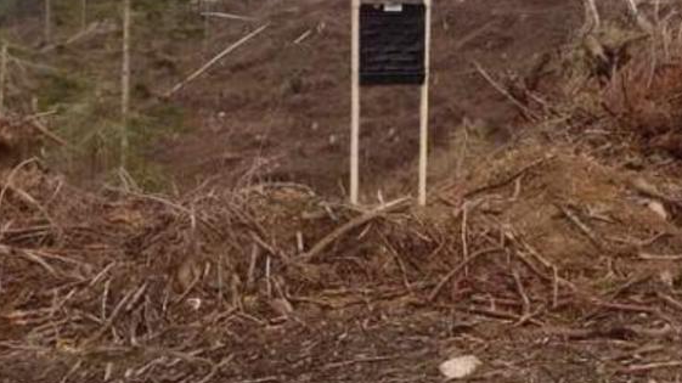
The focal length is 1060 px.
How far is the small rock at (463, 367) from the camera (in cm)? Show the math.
Opposite edges: (439, 372), (482, 362)
True span ≈ 18.7 cm
Apparent span = √((482 - 439)² + (372 - 362)²) = 44 px
Depth = focal length × true span / apparent span = 1060 × 18.7 / 44 = 450.5 cm
